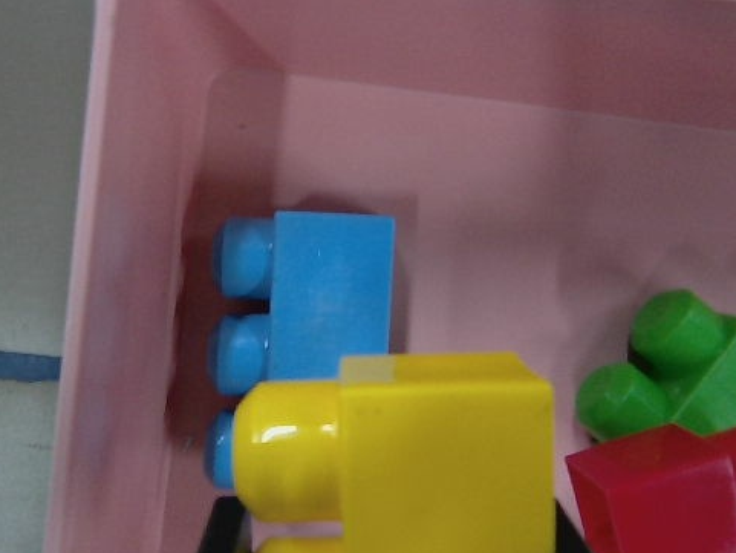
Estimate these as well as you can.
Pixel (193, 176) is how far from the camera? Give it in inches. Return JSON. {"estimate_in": 9.9}
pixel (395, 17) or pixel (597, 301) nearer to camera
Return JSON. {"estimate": "pixel (395, 17)"}
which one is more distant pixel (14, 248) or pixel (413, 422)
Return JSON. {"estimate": "pixel (14, 248)"}
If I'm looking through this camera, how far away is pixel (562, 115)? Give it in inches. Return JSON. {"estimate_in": 10.4}
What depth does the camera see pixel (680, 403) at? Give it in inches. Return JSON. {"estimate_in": 9.4}
